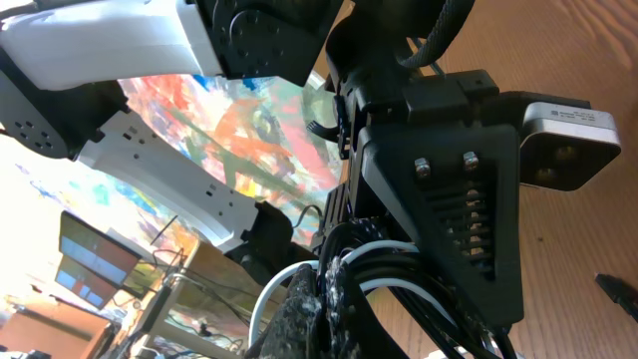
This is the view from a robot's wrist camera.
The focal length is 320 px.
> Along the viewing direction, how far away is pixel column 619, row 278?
217 mm
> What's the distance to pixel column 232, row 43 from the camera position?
196 mm
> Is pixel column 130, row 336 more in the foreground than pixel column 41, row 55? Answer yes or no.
No
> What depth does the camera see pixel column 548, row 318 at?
237 mm
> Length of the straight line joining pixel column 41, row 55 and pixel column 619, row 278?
440 mm
